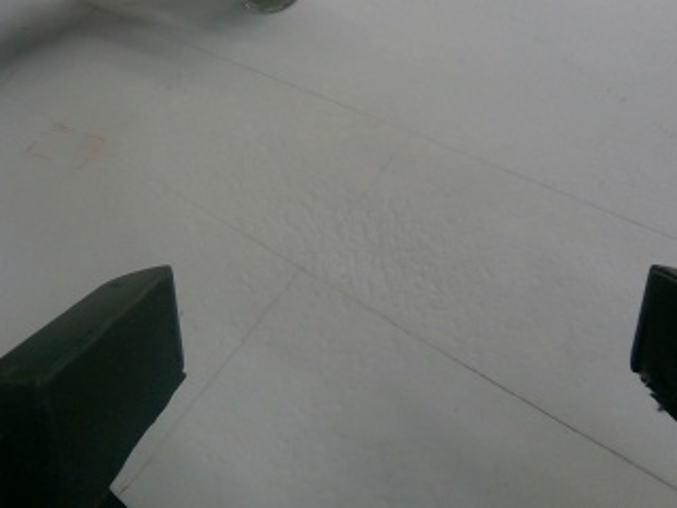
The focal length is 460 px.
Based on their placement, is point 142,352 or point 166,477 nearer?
point 142,352

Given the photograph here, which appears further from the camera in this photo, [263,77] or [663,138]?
[263,77]

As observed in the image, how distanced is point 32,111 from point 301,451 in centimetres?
26.9

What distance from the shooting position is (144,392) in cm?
7.9

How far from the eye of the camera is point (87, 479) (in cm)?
6.6

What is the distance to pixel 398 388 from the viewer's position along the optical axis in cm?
17.4

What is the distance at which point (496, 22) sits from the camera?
0.891 ft

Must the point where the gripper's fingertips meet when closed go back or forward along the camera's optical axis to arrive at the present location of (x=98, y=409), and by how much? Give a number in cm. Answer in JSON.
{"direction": "back", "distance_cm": 4.4}

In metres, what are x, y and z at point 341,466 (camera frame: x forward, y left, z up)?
(0.164, -0.001, -0.076)

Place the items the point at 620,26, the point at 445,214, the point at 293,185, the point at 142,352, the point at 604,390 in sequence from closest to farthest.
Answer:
1. the point at 142,352
2. the point at 604,390
3. the point at 445,214
4. the point at 293,185
5. the point at 620,26

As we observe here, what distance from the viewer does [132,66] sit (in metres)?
0.302

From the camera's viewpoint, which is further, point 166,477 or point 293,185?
point 293,185

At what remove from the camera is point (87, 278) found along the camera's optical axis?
0.732 ft

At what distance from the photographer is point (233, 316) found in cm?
20.1

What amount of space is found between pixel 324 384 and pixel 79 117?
0.744 feet

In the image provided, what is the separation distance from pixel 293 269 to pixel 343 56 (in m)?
0.146

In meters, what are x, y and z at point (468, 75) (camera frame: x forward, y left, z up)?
(0.253, -0.073, 0.100)

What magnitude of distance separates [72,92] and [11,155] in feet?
0.180

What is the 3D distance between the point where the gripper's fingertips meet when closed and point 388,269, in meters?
0.088

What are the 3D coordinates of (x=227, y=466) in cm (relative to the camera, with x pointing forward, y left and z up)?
(17.1, 4.0, -7.8)

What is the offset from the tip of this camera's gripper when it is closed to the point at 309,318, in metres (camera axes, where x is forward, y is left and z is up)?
(0.083, 0.027, -0.021)

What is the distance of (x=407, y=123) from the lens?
0.241 m

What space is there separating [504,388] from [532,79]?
0.555 ft

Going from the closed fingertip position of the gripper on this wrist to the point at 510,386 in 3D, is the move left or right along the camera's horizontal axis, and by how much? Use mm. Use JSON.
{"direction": "right", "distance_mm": 49}

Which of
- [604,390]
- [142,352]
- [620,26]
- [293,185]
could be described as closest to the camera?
[142,352]

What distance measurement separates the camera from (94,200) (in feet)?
0.814
